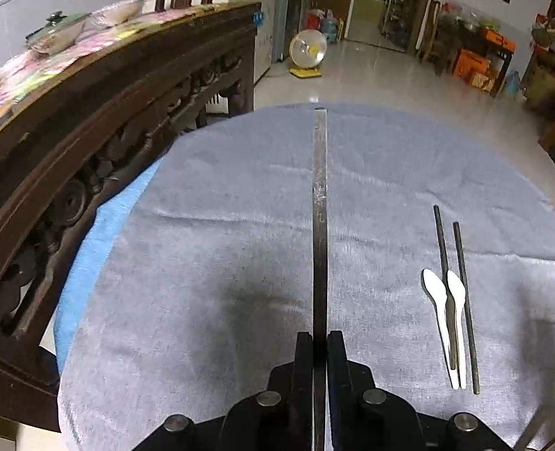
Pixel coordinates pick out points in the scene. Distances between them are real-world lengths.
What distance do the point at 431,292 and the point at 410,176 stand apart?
0.698 ft

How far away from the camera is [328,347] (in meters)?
0.101

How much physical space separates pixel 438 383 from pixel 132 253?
13.98 inches

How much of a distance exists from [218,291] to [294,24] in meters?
3.163

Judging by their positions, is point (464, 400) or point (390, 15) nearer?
point (464, 400)

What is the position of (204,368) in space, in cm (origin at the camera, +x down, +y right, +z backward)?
(12.4, -6.9, -23.5)

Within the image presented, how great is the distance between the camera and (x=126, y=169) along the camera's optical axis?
0.407 metres

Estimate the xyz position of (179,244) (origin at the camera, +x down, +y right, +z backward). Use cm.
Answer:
(1.9, -11.3, -32.6)

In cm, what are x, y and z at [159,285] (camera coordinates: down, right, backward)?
(5.9, -12.6, -29.0)

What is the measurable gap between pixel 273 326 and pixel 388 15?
5.120 m

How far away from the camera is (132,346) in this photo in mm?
244

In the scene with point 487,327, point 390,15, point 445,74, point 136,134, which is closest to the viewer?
point 487,327

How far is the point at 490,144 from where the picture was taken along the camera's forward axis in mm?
1846

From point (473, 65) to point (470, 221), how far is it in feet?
12.827

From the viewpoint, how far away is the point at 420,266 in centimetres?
31.3

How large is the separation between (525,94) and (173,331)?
16.509ft

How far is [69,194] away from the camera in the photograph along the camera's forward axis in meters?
0.299

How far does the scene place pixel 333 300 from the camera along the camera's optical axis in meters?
0.283

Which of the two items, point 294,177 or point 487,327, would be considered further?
point 294,177

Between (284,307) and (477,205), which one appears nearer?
(284,307)

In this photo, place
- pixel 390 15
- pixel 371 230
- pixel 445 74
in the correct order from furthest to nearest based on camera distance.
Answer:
pixel 390 15 → pixel 445 74 → pixel 371 230

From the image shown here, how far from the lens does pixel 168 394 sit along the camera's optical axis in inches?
8.55

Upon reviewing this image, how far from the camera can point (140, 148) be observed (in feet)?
1.407
